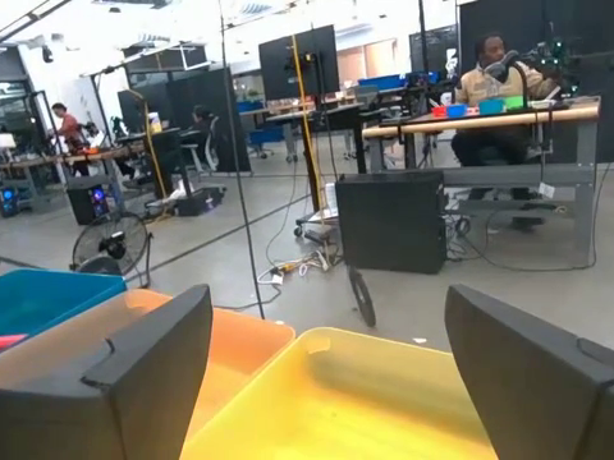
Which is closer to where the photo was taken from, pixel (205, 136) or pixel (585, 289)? pixel (585, 289)
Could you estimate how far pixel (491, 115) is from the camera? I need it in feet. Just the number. 7.8
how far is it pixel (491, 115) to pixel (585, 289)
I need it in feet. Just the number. 3.4
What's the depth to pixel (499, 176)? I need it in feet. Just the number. 7.8
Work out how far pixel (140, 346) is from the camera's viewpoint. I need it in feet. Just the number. 0.2
